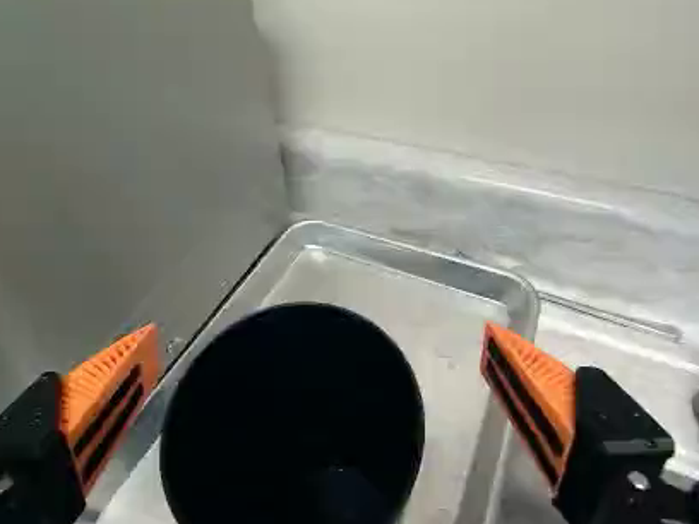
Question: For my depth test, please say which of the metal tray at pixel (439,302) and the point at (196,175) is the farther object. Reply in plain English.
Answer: The metal tray at pixel (439,302) is further.

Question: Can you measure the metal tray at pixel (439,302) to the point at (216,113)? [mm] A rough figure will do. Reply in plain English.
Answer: approx 240 millimetres

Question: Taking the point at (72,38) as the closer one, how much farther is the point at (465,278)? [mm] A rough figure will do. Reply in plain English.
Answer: That's about 203 millimetres.

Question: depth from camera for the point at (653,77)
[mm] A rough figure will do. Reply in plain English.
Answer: It's roughly 271 millimetres from the lens.

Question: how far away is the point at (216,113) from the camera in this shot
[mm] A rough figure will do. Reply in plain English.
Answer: 271 millimetres or so.

